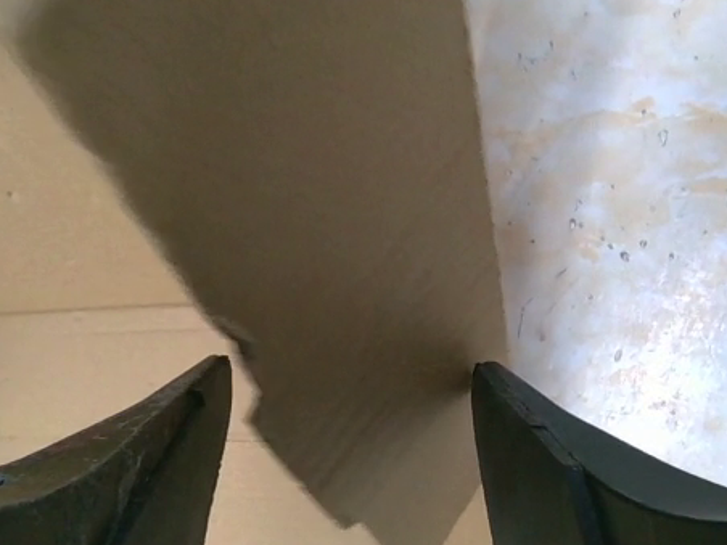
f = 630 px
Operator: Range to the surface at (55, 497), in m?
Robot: 0.066 m
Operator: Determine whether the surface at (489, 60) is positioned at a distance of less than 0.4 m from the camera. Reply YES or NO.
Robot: YES
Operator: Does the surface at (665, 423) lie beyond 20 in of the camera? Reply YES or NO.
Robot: NO
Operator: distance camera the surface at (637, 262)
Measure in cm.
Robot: 22.2 cm
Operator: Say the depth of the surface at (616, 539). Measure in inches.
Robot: 2.7 in
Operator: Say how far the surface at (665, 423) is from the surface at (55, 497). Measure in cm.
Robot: 21.2 cm
